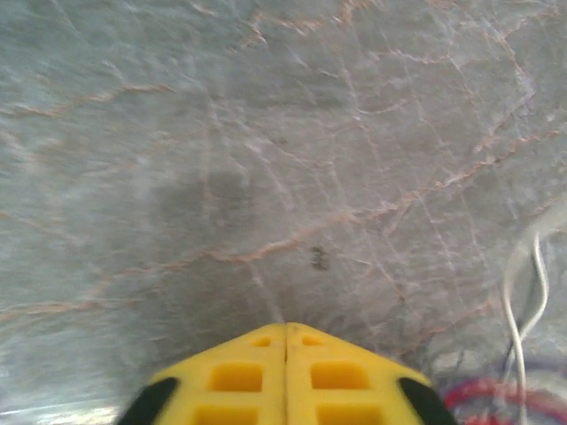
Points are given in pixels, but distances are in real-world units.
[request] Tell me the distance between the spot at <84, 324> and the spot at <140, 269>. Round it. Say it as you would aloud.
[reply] two centimetres
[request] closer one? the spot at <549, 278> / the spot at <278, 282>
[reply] the spot at <278, 282>
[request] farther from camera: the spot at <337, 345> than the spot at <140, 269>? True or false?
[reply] false
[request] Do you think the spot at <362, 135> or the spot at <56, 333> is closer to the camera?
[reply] the spot at <56, 333>
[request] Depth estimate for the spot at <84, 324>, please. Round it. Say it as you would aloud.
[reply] ten centimetres
